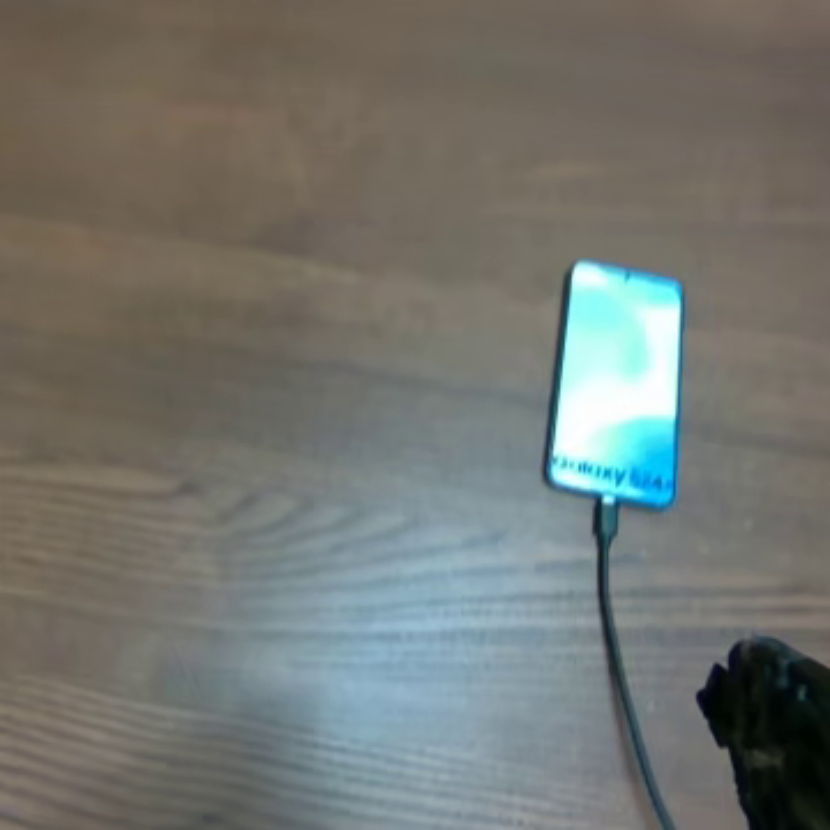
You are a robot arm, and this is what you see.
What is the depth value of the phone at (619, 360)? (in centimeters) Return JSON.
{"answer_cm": 46.6}
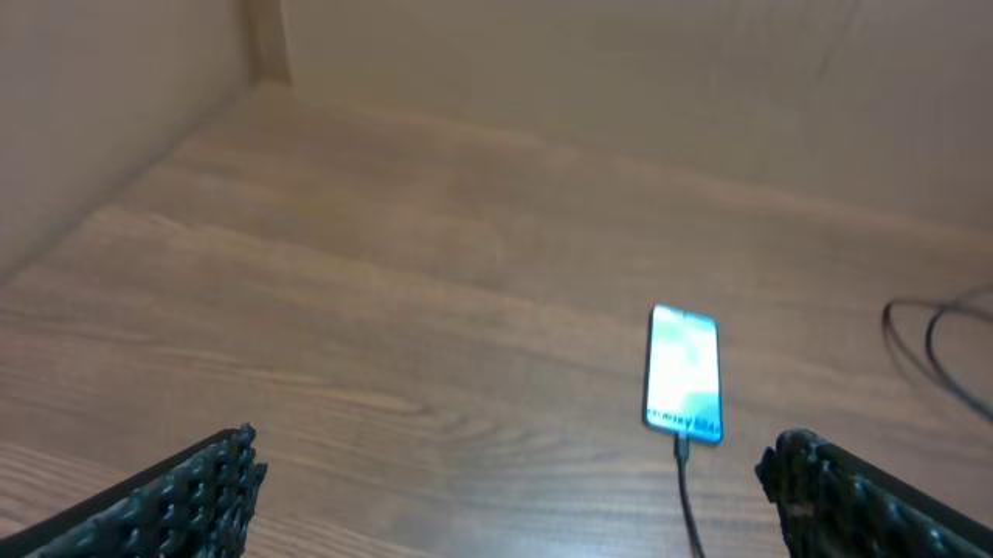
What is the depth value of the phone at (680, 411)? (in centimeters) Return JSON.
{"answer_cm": 49.2}
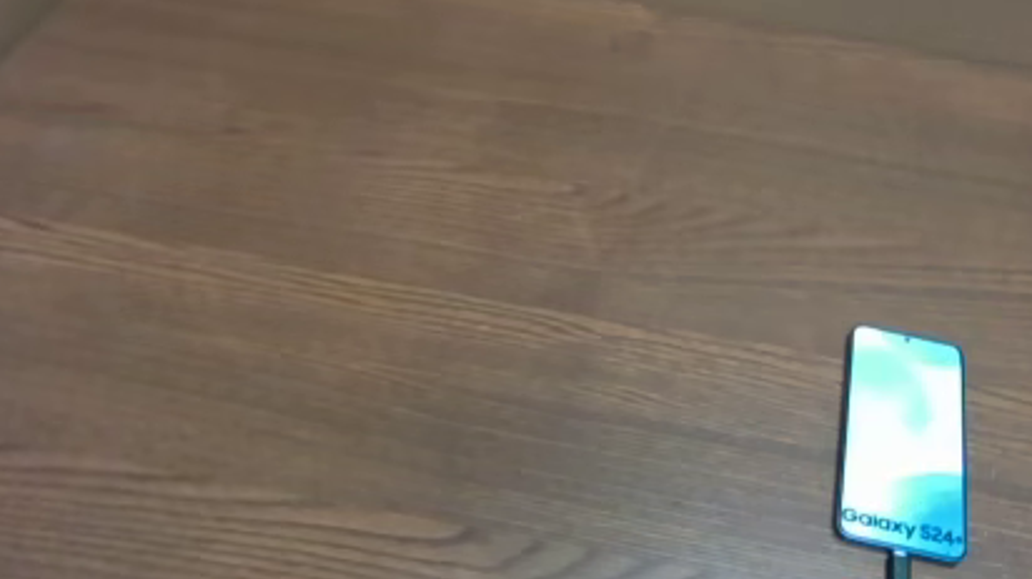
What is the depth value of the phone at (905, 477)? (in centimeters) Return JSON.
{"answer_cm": 48.5}
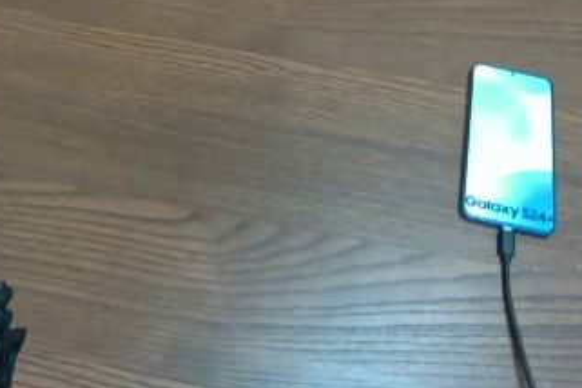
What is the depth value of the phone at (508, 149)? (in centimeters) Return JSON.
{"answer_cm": 49.8}
